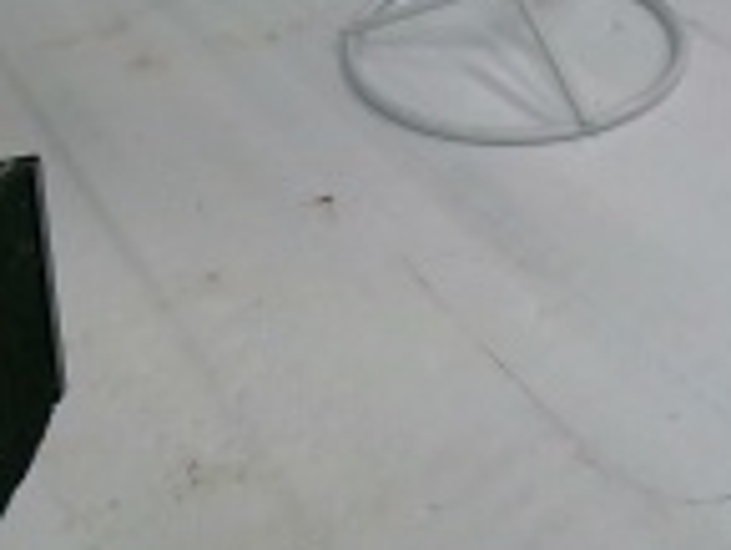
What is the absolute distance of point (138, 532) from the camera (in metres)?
0.287

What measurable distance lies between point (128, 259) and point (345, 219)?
0.073 meters

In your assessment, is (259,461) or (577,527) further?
(259,461)

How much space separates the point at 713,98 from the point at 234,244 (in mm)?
186

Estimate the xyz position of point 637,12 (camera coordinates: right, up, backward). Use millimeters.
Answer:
(115, 111, -453)

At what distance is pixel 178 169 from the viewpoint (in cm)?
39.8

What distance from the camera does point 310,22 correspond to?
468 mm

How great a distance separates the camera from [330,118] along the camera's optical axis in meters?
0.415

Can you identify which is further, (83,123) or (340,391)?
(83,123)

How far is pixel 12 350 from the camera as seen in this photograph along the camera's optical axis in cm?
9.0

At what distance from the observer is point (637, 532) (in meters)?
0.275

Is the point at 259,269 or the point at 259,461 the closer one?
the point at 259,461

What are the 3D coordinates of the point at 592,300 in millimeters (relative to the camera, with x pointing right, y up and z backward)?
(69, -7, -333)

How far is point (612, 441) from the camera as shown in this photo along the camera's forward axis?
0.966 ft

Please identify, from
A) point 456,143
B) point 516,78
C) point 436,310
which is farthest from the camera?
point 516,78

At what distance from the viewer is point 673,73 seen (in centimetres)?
41.1

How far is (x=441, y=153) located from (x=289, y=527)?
6.25 inches

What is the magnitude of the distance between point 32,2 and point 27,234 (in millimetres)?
447

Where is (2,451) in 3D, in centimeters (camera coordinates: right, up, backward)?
(-2.9, -1.4, -8.9)

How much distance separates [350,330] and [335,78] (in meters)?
0.140

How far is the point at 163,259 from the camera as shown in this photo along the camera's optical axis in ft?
1.191

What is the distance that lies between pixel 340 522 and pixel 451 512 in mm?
28

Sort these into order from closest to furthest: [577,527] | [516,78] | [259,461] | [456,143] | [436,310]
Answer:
[577,527]
[259,461]
[436,310]
[456,143]
[516,78]
